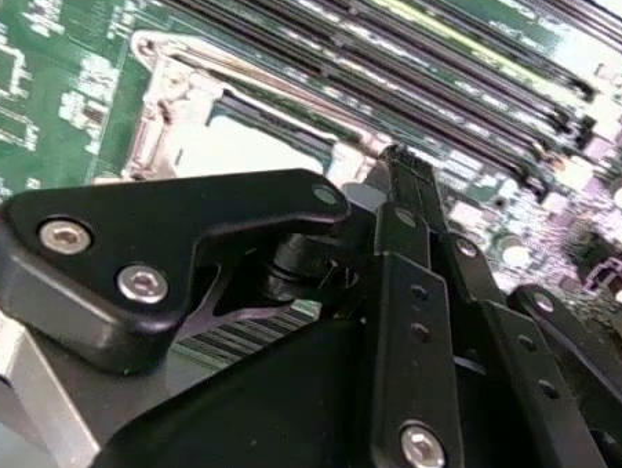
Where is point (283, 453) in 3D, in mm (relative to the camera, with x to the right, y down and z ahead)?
(-3, 25, 64)

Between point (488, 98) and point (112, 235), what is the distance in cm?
12.7

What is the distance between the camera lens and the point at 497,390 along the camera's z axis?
0.281ft

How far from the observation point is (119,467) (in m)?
0.06

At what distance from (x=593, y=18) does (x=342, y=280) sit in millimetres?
108

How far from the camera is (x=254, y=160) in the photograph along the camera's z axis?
181 mm

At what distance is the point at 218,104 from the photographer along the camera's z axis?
17.5cm

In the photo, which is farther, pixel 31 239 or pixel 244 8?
pixel 244 8

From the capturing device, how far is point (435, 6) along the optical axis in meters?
0.15

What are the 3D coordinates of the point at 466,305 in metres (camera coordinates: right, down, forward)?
(0.030, 0.014, 0.104)

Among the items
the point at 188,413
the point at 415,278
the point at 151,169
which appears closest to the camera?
the point at 188,413

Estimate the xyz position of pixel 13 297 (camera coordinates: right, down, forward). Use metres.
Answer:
(-0.038, 0.008, 0.073)

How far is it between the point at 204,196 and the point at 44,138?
12.7 centimetres

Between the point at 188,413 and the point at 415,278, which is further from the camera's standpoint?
the point at 415,278

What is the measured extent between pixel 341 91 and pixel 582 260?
0.345ft

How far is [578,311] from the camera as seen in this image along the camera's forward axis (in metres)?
0.20

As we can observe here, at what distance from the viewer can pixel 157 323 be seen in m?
0.07

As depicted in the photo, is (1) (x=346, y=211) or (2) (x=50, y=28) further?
(2) (x=50, y=28)

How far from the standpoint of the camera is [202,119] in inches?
6.96

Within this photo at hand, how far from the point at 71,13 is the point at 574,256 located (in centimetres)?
18.7

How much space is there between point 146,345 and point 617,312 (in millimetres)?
188

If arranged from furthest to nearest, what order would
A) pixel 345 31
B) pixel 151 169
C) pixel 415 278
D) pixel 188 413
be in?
pixel 151 169
pixel 345 31
pixel 415 278
pixel 188 413

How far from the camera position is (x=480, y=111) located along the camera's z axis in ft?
0.55
